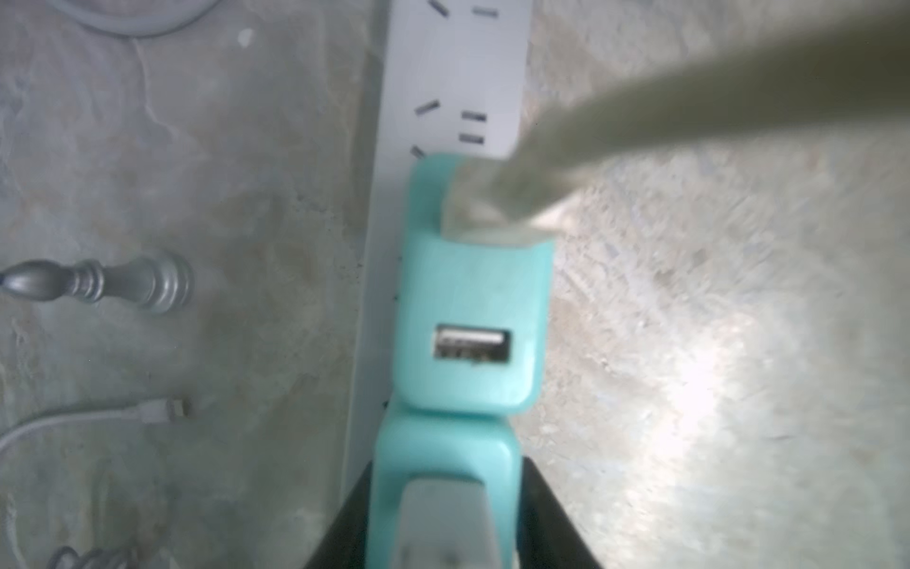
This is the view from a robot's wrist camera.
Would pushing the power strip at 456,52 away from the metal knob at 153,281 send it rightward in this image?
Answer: Yes.
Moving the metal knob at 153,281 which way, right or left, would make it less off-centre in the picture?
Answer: Right.
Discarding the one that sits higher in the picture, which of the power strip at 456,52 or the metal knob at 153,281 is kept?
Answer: The metal knob.
